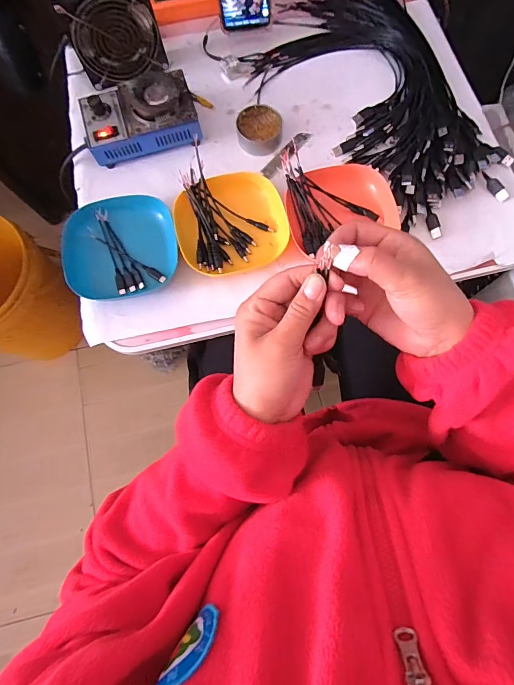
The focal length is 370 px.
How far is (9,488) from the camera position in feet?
3.284

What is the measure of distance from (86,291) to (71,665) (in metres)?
0.376

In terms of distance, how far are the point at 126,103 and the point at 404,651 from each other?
631 millimetres

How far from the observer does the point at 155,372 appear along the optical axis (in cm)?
96.5

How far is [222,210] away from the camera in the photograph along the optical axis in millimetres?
494

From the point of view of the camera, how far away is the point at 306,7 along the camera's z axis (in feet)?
1.913

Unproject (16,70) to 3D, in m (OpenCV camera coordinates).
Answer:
(-0.401, -0.459, 0.650)

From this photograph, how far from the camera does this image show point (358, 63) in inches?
21.95

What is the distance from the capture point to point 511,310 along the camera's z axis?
0.858 ft

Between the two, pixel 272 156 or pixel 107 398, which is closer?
pixel 272 156

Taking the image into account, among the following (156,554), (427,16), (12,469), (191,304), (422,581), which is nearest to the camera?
(422,581)

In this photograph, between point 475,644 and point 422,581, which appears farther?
point 422,581

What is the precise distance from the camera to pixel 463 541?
22.0cm

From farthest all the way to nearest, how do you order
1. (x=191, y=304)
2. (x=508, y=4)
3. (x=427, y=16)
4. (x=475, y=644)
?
(x=508, y=4) → (x=427, y=16) → (x=191, y=304) → (x=475, y=644)

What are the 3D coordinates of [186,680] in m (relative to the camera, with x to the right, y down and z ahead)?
(-0.033, 0.165, 0.189)

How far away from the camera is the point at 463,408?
0.260 metres

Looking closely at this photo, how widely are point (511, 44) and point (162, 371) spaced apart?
108.5cm

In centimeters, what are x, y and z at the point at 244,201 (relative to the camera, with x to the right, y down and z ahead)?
(-1.5, -18.9, 49.8)

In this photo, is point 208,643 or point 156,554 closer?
point 208,643

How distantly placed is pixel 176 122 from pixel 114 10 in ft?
0.562

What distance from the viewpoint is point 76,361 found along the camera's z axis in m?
1.016

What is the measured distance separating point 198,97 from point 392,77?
0.972ft

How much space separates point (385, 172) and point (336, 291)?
32.0cm
